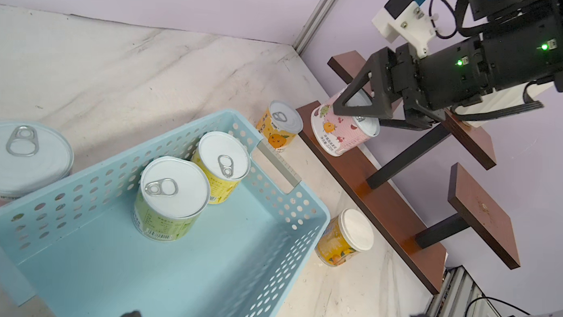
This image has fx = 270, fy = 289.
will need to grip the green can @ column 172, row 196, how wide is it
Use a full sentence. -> The true width of the green can @ column 172, row 196 is 6.8 centimetres.
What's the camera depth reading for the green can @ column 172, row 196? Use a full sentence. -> Looking through the camera, the green can @ column 172, row 196 is about 29.5 centimetres away.
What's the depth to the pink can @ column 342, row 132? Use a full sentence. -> In this image, the depth of the pink can @ column 342, row 132 is roughly 35.9 centimetres.
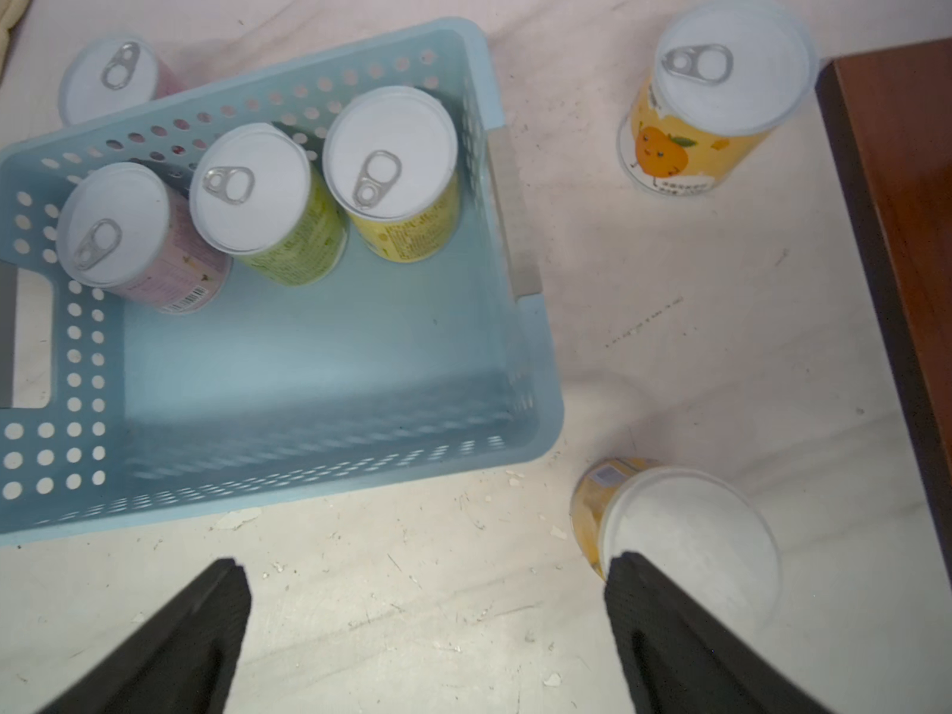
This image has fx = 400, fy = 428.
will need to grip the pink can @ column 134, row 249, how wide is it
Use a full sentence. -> The true width of the pink can @ column 134, row 249 is 6.8 centimetres.
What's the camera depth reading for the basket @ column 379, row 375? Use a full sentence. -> Looking through the camera, the basket @ column 379, row 375 is about 26.5 centimetres away.
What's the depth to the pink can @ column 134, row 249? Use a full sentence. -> In this image, the depth of the pink can @ column 134, row 249 is roughly 23.7 centimetres.
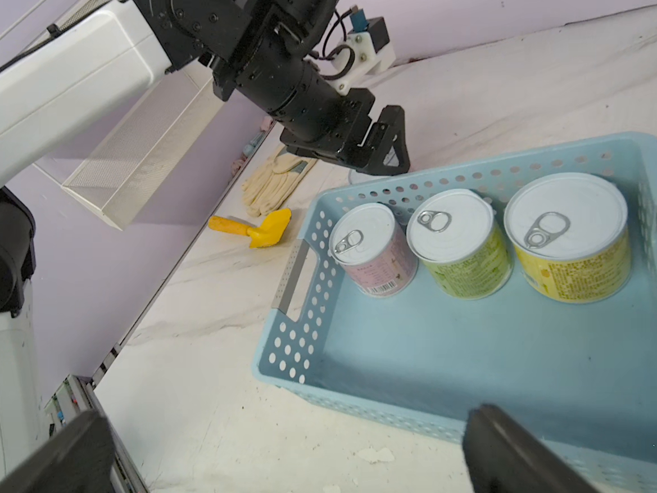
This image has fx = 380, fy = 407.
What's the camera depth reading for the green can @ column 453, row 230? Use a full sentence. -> Looking through the camera, the green can @ column 453, row 230 is about 33.4 centimetres away.
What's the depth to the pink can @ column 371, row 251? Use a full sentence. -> In this image, the depth of the pink can @ column 371, row 251 is roughly 37.5 centimetres.
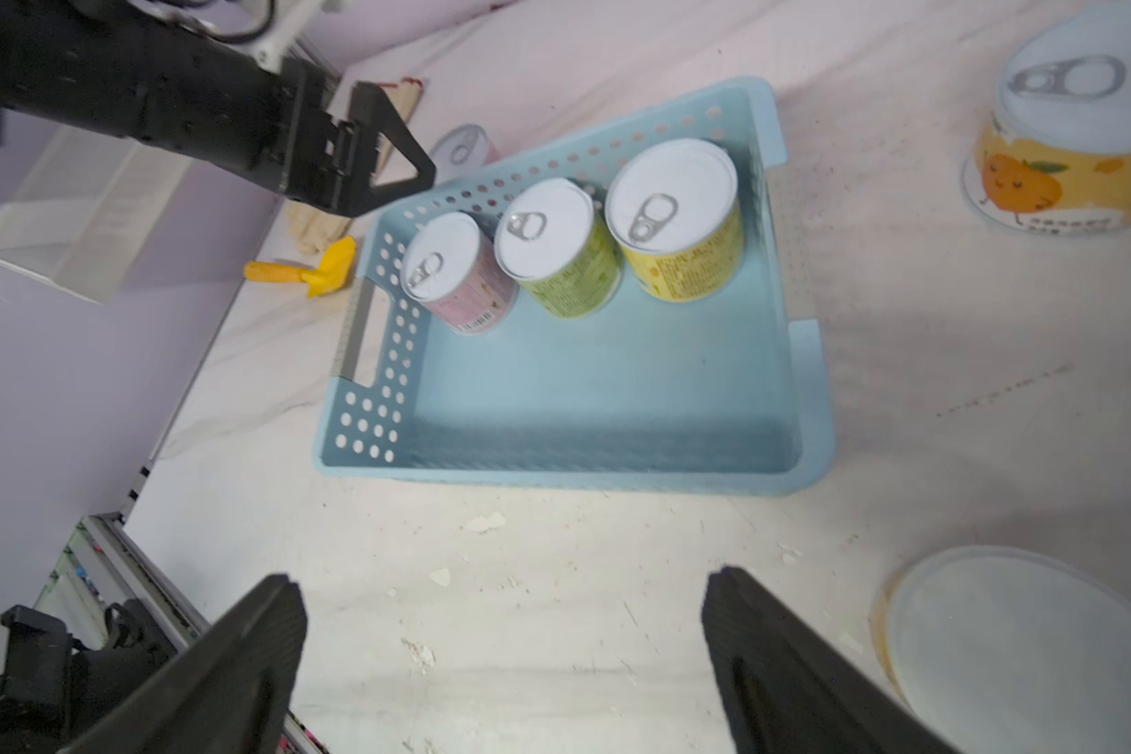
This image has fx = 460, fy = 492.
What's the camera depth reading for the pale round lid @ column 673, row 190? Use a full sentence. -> Looking through the camera, the pale round lid @ column 673, row 190 is about 27.7 centimetres away.
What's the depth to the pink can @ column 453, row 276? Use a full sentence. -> In this image, the depth of the pink can @ column 453, row 276 is roughly 34.6 centimetres.
